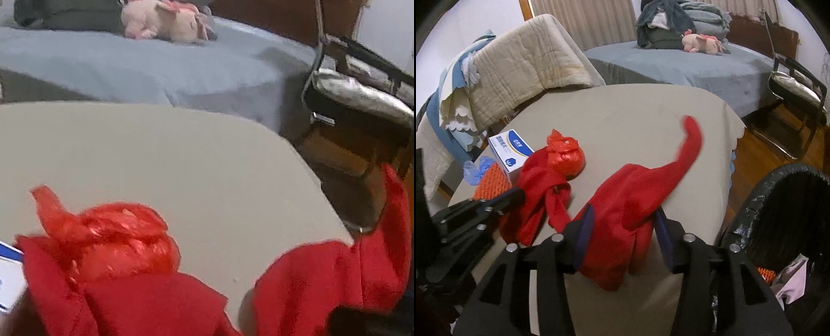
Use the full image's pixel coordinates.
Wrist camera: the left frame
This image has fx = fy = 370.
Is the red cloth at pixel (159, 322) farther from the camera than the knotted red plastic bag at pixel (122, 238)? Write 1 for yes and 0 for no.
0
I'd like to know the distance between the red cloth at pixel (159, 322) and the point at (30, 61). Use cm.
81.2cm.
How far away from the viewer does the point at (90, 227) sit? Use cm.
16.8cm.
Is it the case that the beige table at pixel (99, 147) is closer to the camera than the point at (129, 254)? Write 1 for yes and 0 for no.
0
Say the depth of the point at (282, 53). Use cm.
163.0cm.
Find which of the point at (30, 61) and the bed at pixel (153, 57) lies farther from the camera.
The bed at pixel (153, 57).
